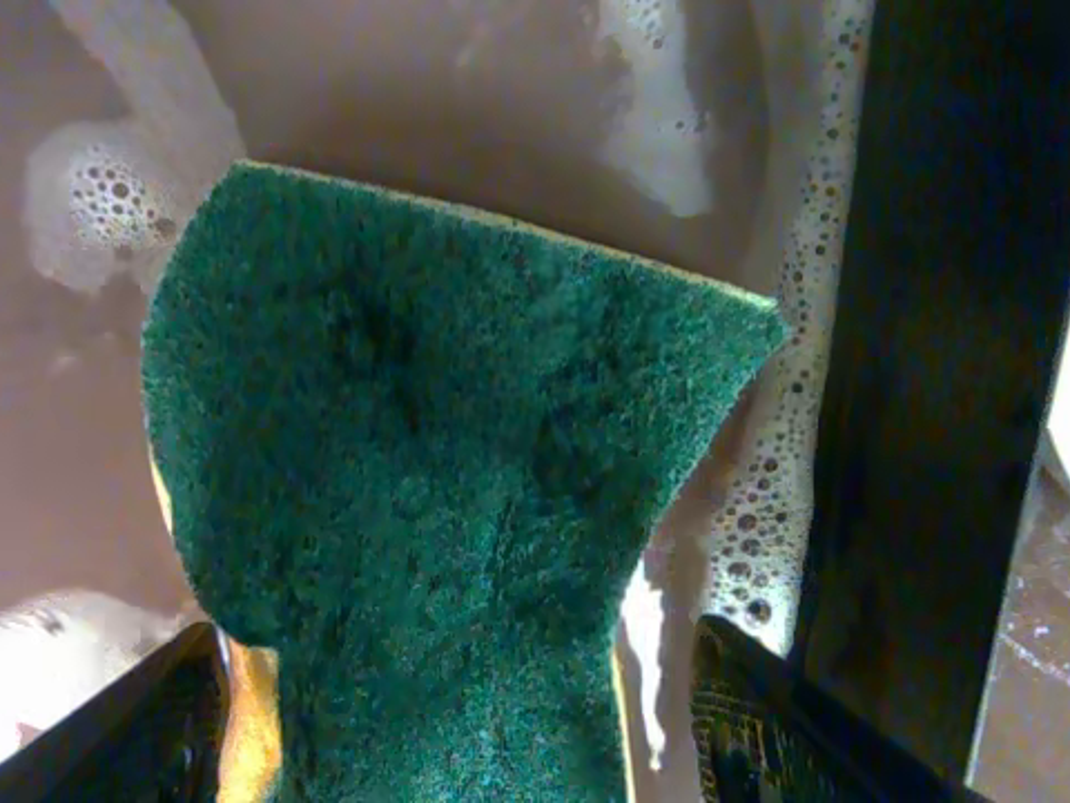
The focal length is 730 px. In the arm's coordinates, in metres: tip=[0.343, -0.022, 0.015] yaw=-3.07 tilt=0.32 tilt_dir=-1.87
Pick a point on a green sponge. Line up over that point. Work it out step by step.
Green sponge: at (409, 489)
Spot straight below the gripper: (457, 659)
Offset right in the picture ≈ -0.005 m
Offset up in the picture ≈ 0.023 m
Picture right, in the arm's axes = (cos(yaw), sin(yaw)) = (cos(-3.07), sin(-3.07)) = (-0.997, -0.072)
Picture up, in the arm's axes = (-sin(yaw), cos(yaw)) = (0.072, -0.997)
Move = offset right * picture right + offset up * picture up = -0.005 * (-0.997, -0.072) + 0.023 * (0.072, -0.997) = (0.007, -0.023) m
Goal = tip + move = (0.343, -0.022) + (0.007, -0.023) = (0.350, -0.045) m
Distance to move = sqrt(0.007^2 + (-0.023)^2) = 0.024 m
Already lined up (within 0.02 m)? 0.024 >= 0.02, so no
